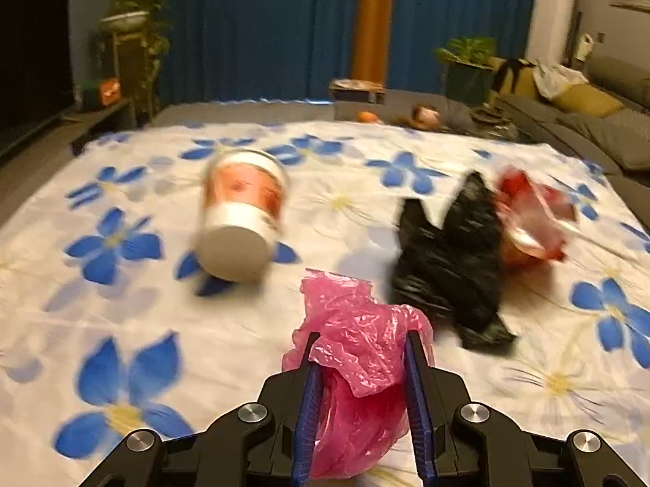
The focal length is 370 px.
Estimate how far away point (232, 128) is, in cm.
49.2
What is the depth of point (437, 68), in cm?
285.6
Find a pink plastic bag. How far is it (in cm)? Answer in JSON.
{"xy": [362, 384], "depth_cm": 9.3}
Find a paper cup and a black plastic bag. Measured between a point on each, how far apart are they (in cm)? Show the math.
Paper cup: pixel (243, 218), depth ≈ 22.3 cm
Black plastic bag: pixel (454, 255), depth ≈ 23.0 cm
Offset in the image plane ≈ 13.3 cm
Depth offset = 23.0 - 22.3 = 0.7 cm
Distance = √(offset in the image plane² + depth offset²) = √(13.3² + 0.7²) = 13.3 cm
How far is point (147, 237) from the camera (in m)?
0.277
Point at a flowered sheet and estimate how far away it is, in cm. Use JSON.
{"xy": [62, 353], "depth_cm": 17.4}
